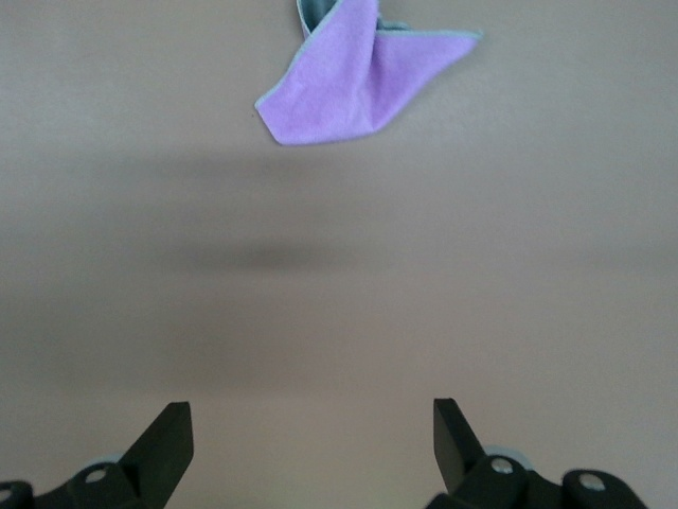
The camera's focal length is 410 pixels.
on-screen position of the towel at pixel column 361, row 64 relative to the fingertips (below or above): above
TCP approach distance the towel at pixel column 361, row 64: 0.271 m
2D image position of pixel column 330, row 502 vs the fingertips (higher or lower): lower
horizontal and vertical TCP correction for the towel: 0.034 m to the right, 0.222 m up
